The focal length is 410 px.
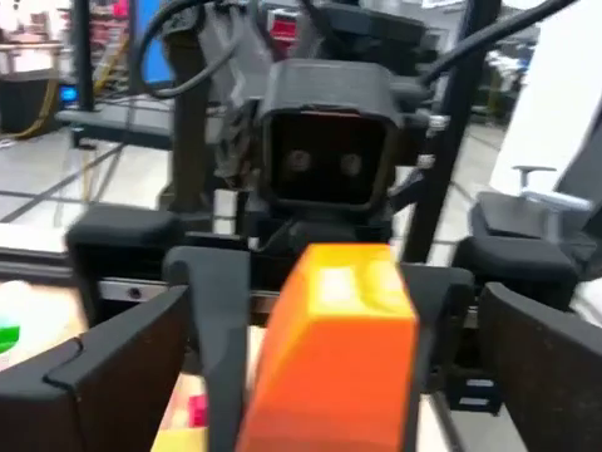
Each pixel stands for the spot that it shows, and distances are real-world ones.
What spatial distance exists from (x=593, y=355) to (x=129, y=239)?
0.132 metres

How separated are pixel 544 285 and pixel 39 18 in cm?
568.8

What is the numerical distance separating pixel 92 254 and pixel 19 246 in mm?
673

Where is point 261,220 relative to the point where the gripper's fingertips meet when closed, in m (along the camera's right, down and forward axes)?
(-0.024, -0.022, 0.050)

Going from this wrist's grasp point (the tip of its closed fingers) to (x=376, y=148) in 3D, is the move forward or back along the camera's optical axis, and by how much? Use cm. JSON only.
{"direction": "forward", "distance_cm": 3.4}

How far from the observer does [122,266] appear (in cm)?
15.9

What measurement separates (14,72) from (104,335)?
18.191ft

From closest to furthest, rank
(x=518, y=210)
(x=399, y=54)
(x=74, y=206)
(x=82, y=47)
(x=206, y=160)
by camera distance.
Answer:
(x=399, y=54) → (x=206, y=160) → (x=82, y=47) → (x=518, y=210) → (x=74, y=206)

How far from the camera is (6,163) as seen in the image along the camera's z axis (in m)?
3.548

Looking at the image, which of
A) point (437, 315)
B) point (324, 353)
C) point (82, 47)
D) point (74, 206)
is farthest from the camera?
point (74, 206)

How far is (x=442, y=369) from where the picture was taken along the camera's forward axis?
0.483ft

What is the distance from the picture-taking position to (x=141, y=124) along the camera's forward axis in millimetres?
1065

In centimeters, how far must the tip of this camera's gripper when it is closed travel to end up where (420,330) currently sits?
3.5

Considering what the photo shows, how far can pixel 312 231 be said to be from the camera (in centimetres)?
16.0

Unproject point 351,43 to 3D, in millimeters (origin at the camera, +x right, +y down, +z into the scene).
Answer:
(23, -84, 188)

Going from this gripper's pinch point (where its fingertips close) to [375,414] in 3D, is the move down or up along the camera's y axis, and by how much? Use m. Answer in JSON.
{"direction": "down", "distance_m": 0.019}

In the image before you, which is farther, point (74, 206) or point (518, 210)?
point (74, 206)

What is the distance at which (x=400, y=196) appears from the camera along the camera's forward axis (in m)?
0.583

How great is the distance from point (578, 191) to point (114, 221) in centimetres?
210.2

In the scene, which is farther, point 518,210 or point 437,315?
point 518,210

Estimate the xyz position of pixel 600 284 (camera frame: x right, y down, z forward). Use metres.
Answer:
(2.113, 0.412, 2.880)

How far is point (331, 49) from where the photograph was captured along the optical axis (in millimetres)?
190

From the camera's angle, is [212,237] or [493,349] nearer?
[493,349]

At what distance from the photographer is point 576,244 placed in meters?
0.632

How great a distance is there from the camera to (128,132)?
1.049 metres

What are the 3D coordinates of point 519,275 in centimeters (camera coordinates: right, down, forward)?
(7.6, 1.7, 14.2)

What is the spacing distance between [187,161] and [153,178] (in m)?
2.985
